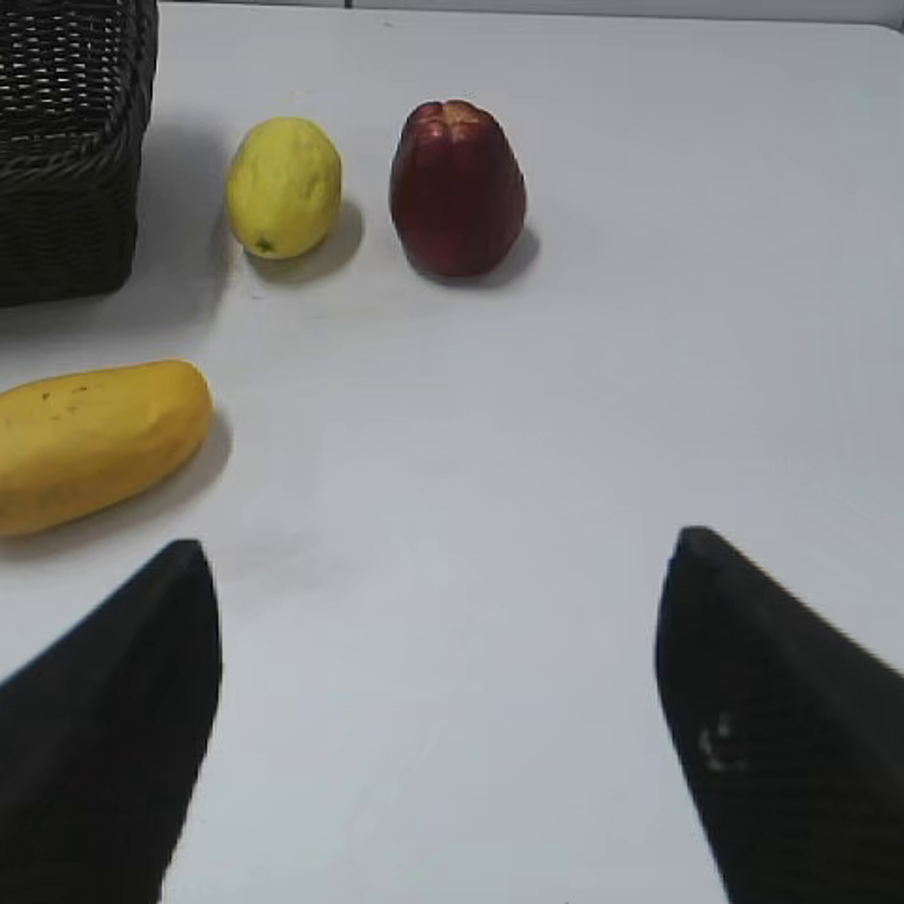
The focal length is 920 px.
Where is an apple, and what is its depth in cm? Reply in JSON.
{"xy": [458, 198], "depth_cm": 45.7}
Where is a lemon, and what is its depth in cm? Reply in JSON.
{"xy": [287, 170], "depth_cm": 46.6}
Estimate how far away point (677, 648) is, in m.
0.115
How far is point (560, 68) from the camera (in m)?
0.620
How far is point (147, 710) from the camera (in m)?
0.090
